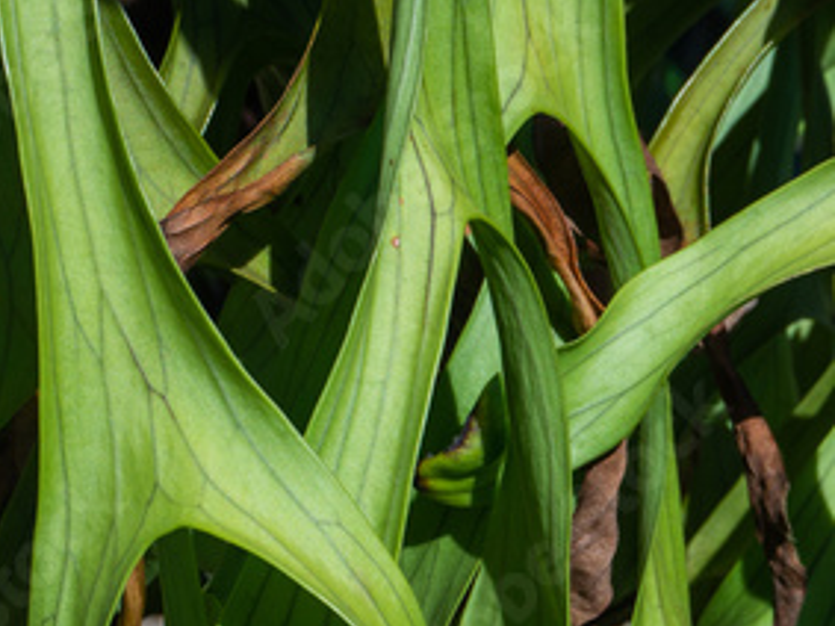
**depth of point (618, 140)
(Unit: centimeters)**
about 85.2 cm

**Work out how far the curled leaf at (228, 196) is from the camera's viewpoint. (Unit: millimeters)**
about 770 mm

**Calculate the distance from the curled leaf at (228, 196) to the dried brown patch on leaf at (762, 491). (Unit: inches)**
about 9.6 in

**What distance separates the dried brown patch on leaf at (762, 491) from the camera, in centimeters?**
about 87.8 cm

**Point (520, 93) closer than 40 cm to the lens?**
no

